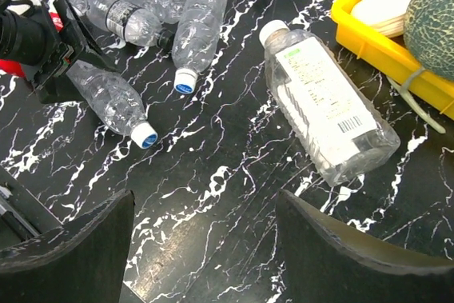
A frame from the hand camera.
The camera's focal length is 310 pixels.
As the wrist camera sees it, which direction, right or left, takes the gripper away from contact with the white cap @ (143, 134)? Right.
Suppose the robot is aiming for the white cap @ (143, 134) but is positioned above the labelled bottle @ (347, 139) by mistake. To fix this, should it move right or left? Left.
